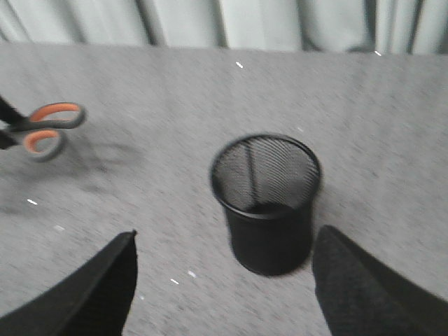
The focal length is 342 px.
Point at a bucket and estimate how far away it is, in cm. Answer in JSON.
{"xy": [266, 199], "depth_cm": 34.9}
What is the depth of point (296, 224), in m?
0.265
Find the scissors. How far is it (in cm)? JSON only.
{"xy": [44, 126], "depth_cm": 37.1}
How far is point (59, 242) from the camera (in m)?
0.365
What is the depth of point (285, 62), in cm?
55.5
